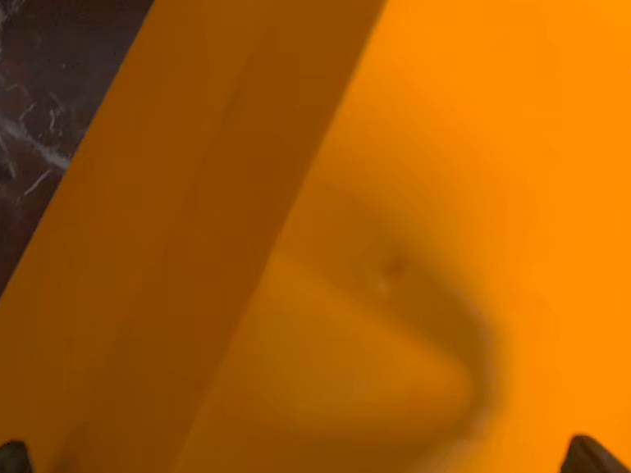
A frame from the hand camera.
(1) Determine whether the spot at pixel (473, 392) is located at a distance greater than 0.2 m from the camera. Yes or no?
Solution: No
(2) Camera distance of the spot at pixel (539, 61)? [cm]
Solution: 10.5 cm
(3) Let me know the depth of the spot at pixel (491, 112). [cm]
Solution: 10.1 cm
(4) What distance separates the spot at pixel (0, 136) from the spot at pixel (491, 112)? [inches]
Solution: 13.0 in
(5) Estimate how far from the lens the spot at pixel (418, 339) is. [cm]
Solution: 10.4 cm
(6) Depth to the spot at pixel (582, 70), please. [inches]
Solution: 4.5 in
